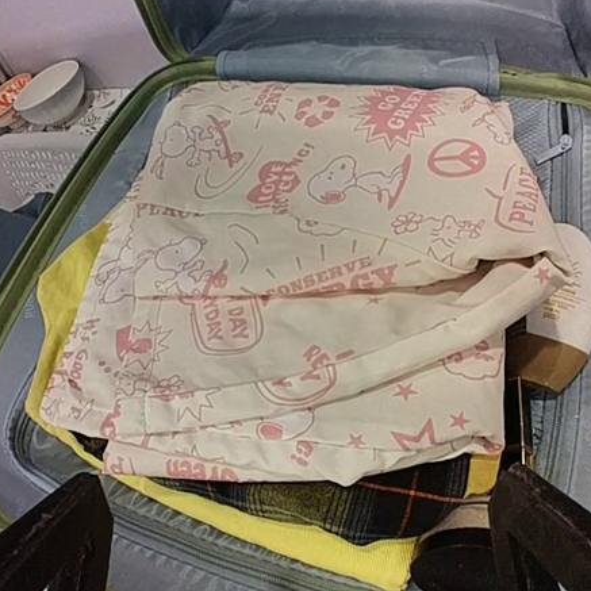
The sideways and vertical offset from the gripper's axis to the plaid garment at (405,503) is 4.5 centimetres to the right and 7.6 centimetres down.
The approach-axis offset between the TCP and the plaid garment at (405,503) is 5.1 centimetres.
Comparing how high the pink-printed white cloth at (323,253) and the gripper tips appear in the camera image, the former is higher.
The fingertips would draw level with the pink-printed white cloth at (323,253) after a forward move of 14.1 centimetres.
